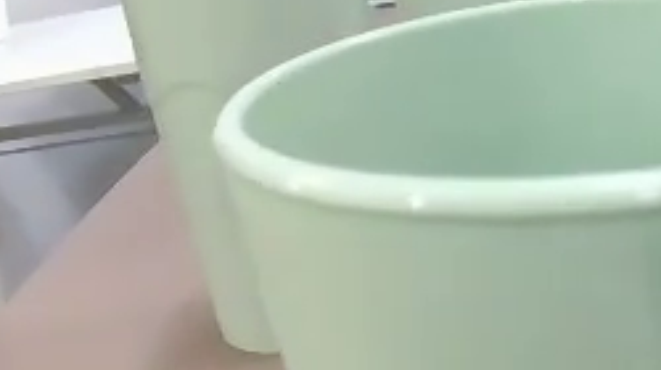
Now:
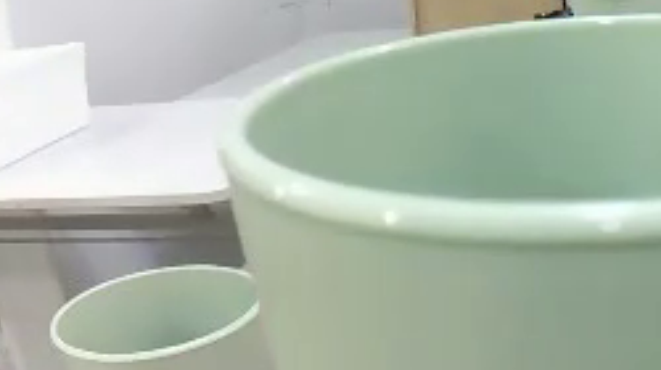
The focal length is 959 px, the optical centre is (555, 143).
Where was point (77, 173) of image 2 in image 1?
[6, 68]
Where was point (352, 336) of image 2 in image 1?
on the gripper
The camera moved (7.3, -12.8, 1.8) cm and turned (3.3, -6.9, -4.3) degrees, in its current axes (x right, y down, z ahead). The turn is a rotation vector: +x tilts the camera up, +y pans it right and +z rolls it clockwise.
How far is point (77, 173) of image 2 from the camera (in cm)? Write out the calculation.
Match in image 1: (6, 68)
Lens distortion: too large to triangulate
Estimated depth ≈ 126.7 cm
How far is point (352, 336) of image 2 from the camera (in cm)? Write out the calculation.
Match in image 1: it moves with the camera, so can't triangulate
Estimated depth ≈ 7.6 cm
